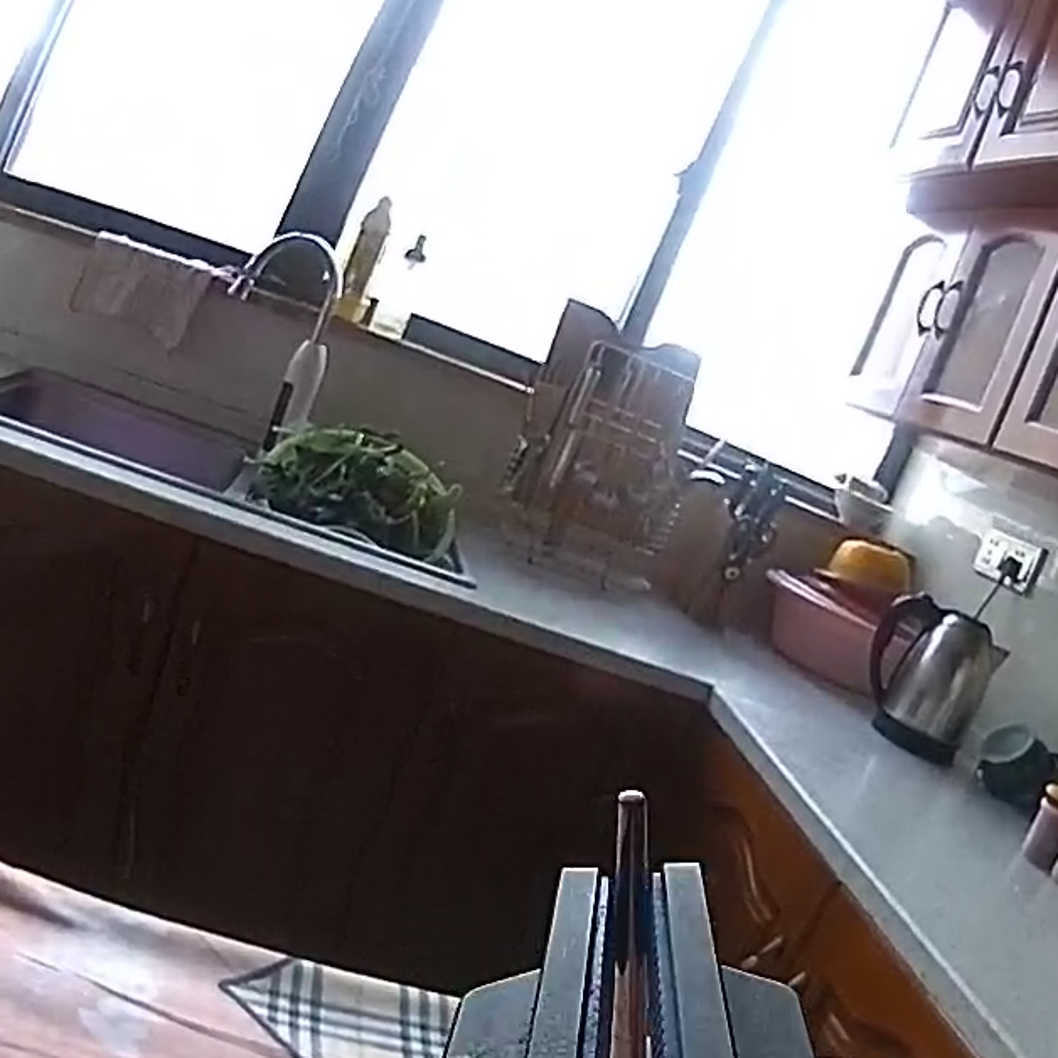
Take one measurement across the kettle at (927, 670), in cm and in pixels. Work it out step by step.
True span ≈ 19.3 cm
Opposite edges: (872, 642), (980, 697)
Span in the image = √((980 - 872)² + (697 - 642)²) = 121 px
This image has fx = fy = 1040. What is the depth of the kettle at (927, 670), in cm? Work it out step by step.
Distance = focal length · true span / span in the image = 1040 · 19.3 / 121 = 165.9 cm
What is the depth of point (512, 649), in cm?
134.6
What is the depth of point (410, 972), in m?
1.465
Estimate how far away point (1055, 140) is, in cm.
127.5
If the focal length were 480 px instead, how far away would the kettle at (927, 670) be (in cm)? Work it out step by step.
Distance = focal length · true span / span in the image = 480 · 19.3 / 121 = 76.6 cm
